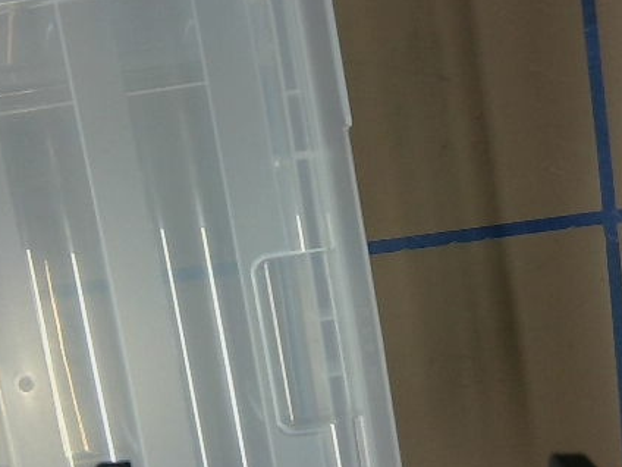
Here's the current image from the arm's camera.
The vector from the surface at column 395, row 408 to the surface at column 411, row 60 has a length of 0.25 meters.
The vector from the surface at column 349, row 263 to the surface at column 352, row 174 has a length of 0.04 meters.
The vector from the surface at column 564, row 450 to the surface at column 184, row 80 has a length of 0.39 meters.
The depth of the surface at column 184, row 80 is 0.43 meters.
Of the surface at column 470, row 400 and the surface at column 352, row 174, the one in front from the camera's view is the surface at column 352, row 174.
